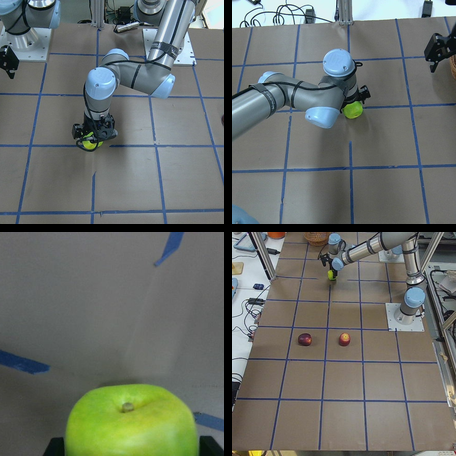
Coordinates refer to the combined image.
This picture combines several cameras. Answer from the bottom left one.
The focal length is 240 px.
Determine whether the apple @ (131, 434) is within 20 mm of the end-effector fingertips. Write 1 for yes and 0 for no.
0
